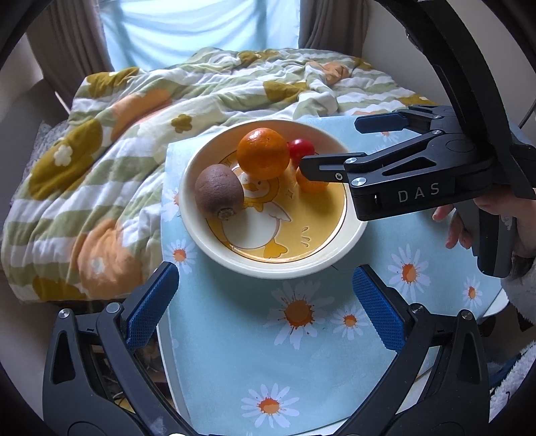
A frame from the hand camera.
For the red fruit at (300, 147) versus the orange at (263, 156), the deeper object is the red fruit.
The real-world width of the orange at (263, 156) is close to 5.9 cm.
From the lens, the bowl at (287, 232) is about 21.3 cm away.
